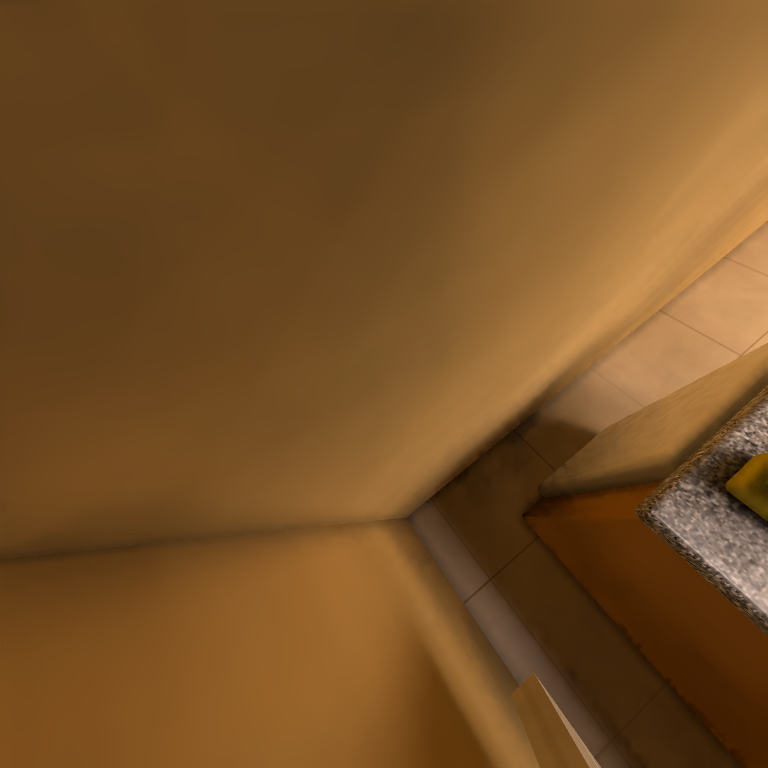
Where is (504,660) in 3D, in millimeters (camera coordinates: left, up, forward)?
(-466, -1070, 1062)

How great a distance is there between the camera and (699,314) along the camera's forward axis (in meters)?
1.49

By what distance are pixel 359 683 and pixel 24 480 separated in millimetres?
295

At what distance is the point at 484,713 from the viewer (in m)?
0.48

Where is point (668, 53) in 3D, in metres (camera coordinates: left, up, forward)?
(-0.131, 0.152, 0.126)

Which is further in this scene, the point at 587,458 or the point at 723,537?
the point at 587,458

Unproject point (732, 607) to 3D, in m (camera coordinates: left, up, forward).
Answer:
(-0.558, -0.358, 0.440)

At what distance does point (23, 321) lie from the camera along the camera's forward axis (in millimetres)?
63

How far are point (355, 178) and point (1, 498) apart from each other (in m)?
0.15

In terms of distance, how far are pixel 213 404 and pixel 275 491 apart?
124mm

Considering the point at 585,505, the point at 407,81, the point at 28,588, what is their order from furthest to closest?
the point at 585,505 > the point at 28,588 > the point at 407,81

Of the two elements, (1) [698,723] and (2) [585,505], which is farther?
(1) [698,723]

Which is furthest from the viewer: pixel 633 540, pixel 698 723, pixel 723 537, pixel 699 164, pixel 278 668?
pixel 698 723

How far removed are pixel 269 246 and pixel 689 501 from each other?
674 millimetres

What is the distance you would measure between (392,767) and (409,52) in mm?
407

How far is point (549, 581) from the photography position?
44.72 inches

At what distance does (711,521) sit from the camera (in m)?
0.42

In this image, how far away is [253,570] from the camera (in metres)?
0.22

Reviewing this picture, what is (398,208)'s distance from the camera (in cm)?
10.0

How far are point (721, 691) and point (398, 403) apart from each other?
115.2 centimetres

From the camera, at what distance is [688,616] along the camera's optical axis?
570 mm

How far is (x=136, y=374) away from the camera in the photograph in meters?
0.09

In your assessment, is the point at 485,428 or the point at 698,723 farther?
the point at 698,723
